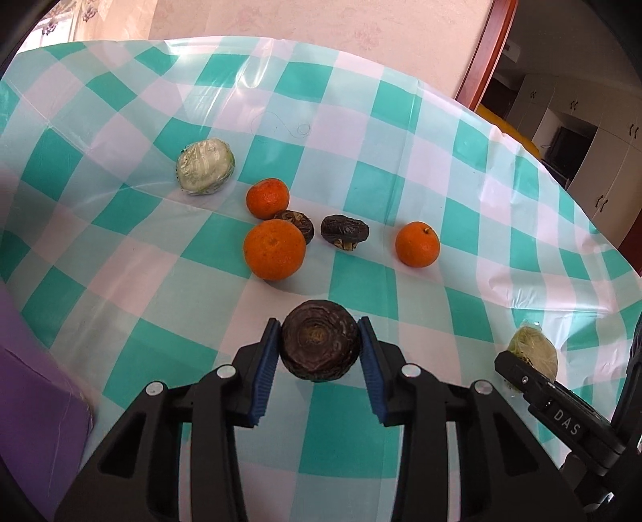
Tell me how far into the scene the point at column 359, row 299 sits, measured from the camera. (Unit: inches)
7.2 in.
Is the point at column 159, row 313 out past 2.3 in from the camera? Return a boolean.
True
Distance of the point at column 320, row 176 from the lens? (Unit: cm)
24.4 cm.
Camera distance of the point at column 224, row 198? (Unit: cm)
22.1 cm.
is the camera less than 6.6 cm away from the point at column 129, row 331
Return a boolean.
False
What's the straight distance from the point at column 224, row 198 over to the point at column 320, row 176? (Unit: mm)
99 mm.
